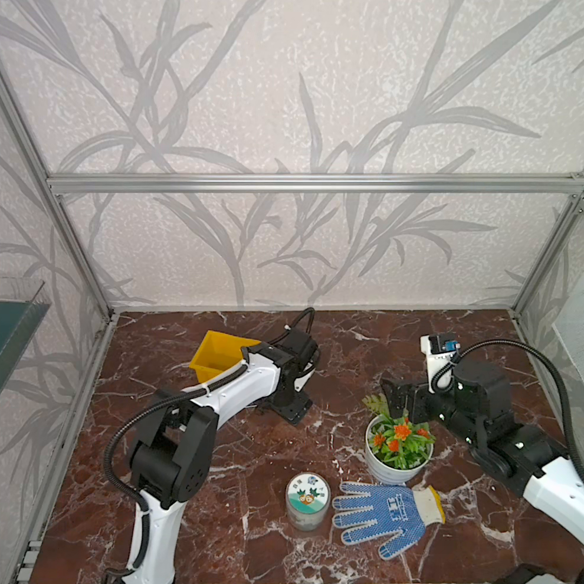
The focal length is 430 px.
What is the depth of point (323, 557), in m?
0.82
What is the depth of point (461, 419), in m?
0.62
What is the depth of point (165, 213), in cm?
104.3
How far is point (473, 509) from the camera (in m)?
0.88
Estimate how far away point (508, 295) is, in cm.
125.0
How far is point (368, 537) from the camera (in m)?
0.84
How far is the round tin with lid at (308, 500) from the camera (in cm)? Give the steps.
Actual size ≈ 8.4 cm
Edge pixels: (285, 500), (330, 500)
Size in pixels = 330 - 285 = 45 px
Depth = focal length × actual size / size in pixels = 430 × 8.4 / 45 = 80.3 cm
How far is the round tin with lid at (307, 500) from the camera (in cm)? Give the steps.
Actual size ≈ 11.0 cm
Edge pixels: (307, 471), (307, 530)
Size in pixels = 530 - 471 = 59 px
Depth = focal length × actual size / size in pixels = 430 × 11.0 / 59 = 80.2 cm
